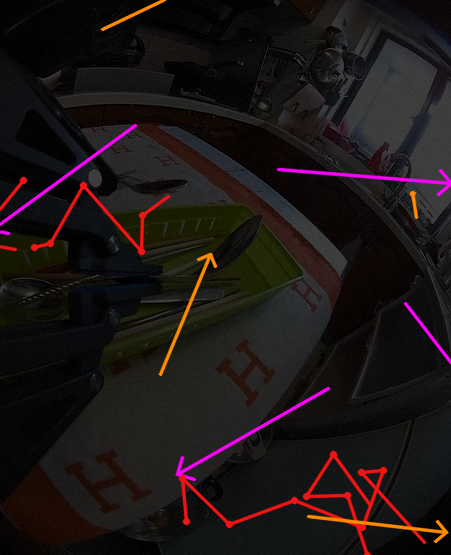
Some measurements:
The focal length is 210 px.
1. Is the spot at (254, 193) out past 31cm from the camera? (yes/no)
Yes
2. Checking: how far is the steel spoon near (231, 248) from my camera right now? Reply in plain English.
The distance between the lens and the steel spoon near (231, 248) is 13.3cm.
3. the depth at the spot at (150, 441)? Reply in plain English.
Seen from the camera, the spot at (150, 441) lies at a depth of 11.1cm.
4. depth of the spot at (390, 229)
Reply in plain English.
The spot at (390, 229) sits 65.6cm from the camera.
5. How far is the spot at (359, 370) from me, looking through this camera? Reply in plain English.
The spot at (359, 370) lies at roughly 50.2cm from the camera.
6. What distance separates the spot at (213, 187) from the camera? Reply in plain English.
The image puts the spot at (213, 187) at a depth of 34.9cm.
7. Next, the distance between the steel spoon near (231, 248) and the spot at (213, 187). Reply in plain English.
The vector from the steel spoon near (231, 248) to the spot at (213, 187) has a length of 25.9cm.
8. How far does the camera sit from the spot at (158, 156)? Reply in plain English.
From where the picture was taken, the spot at (158, 156) is about 36.5cm away.
